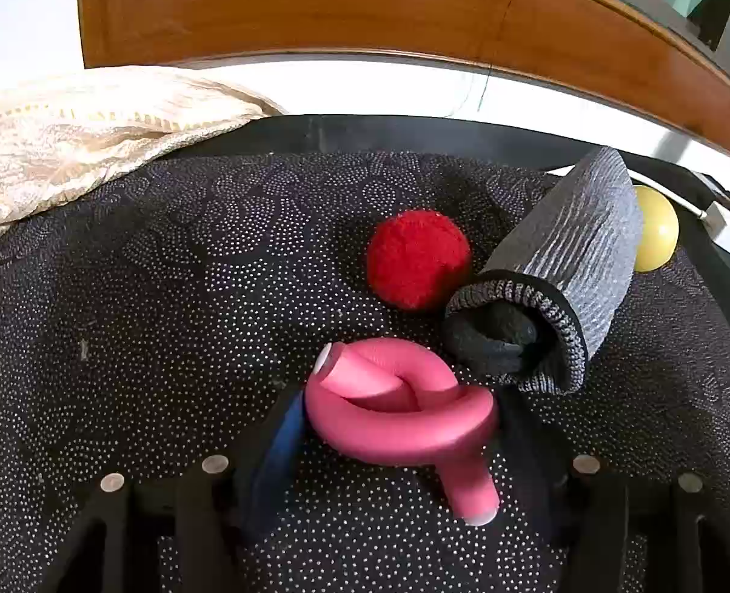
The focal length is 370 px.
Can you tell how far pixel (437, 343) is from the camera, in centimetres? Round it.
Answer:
approximately 15 centimetres
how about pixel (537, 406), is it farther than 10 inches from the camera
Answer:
no
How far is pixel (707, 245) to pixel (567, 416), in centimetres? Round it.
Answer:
approximately 29 centimetres
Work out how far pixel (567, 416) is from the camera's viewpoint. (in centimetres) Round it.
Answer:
approximately 13 centimetres
